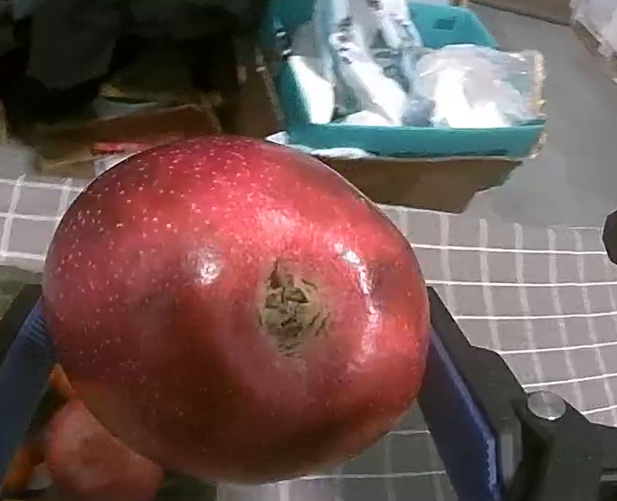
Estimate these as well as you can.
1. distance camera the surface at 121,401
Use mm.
82 mm
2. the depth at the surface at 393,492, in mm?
354 mm
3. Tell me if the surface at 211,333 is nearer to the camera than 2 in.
no
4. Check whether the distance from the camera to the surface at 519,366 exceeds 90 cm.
no
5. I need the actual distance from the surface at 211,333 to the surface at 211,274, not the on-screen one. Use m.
0.008 m
